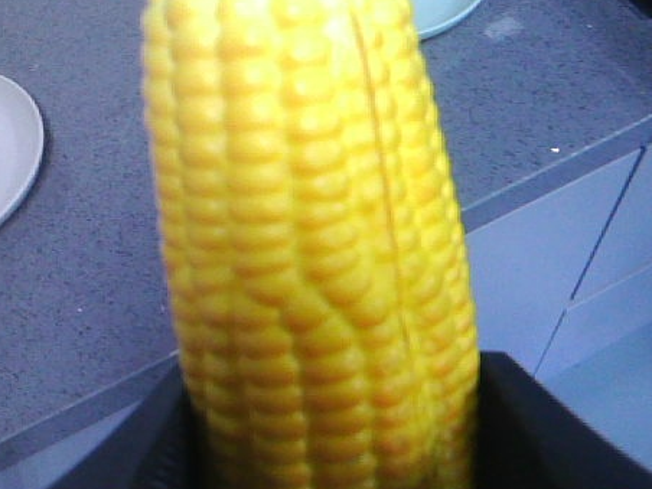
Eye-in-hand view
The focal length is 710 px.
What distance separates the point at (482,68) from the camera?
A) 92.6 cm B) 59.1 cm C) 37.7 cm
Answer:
B
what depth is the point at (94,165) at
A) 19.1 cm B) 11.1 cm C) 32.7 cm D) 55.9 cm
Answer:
D
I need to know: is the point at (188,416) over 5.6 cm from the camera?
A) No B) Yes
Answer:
B
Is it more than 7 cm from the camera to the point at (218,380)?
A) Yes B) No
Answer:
A
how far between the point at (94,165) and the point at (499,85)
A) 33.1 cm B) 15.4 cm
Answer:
A
